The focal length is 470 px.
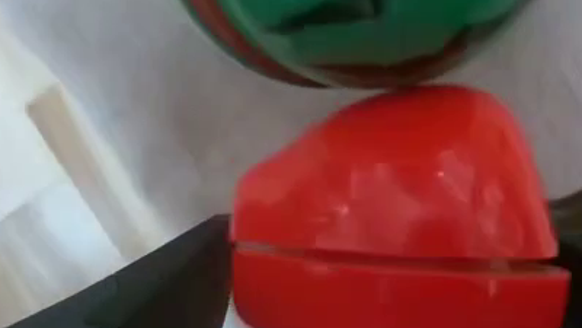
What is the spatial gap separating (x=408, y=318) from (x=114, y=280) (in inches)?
1.78

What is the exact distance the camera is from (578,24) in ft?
0.354

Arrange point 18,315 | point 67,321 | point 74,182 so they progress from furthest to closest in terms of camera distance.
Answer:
point 18,315 > point 74,182 > point 67,321

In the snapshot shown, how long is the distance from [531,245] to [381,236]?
23 mm

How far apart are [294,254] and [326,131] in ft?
0.071

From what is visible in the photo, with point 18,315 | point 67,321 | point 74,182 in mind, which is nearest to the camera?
point 67,321

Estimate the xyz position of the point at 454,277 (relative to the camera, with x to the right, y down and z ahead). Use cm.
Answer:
(2.4, 1.7, 6.8)

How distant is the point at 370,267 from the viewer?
0.073 m

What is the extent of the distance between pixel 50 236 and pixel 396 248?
14.6cm

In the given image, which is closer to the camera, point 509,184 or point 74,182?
point 509,184

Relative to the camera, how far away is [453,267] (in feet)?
0.228

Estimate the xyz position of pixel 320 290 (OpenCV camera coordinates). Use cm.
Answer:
(0.5, 2.0, 7.6)

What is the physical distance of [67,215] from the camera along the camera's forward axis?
0.560 feet

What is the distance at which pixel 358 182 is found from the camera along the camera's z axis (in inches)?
2.93

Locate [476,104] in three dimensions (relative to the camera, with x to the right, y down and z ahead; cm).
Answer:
(3.1, -1.0, 7.7)

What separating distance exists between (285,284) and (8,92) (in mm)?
134

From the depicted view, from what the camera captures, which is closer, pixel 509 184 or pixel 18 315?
pixel 509 184

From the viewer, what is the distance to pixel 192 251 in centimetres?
8.6

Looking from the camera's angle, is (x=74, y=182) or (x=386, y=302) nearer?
(x=386, y=302)

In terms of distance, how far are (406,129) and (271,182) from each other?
25mm

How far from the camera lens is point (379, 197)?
7.3cm

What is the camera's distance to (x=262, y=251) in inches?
3.28

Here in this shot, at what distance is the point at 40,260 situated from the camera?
17.9cm
